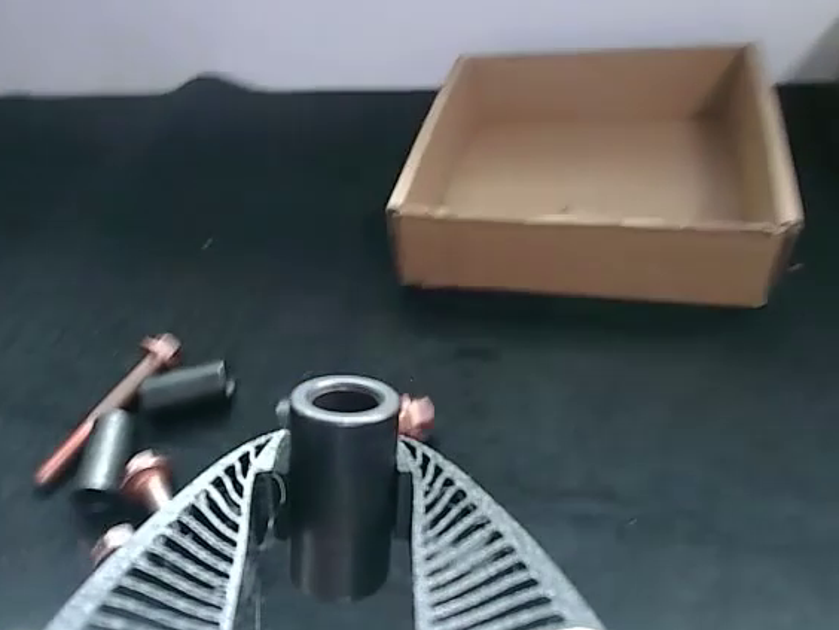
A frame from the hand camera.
length (the dark sleeve at pixel (341, 484)) ... 4 cm
the dark sleeve at pixel (341, 484) real width ... 2 cm
distance from camera to the dark sleeve at pixel (341, 484) ... 12 cm
